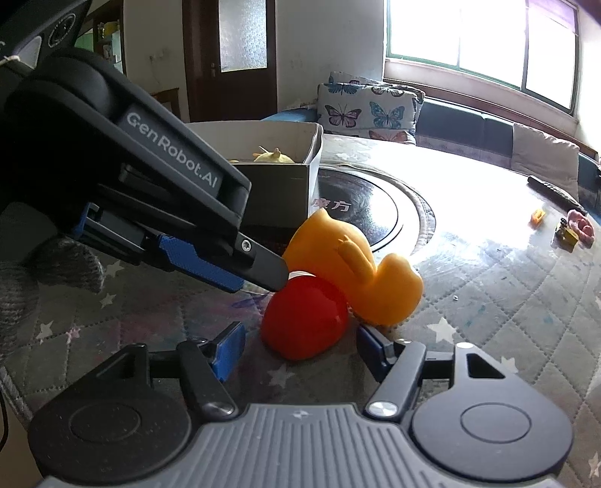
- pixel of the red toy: column 305, row 320
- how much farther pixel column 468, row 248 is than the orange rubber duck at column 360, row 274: 88mm
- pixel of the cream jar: Not found
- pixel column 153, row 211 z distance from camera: 89mm
